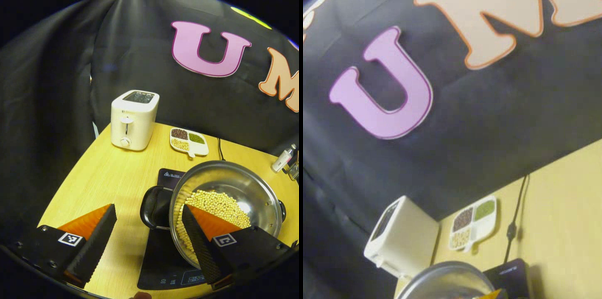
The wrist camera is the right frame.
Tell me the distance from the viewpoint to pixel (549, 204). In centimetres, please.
It's 48.0 centimetres away.
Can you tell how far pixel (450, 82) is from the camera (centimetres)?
57.2 centimetres from the camera.
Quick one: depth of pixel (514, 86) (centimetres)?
Maybe 54.6 centimetres.
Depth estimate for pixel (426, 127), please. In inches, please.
Its depth is about 24.9 inches.
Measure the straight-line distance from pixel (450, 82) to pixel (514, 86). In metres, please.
Close to 0.157 metres.
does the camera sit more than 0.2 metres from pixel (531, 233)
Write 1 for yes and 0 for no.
1
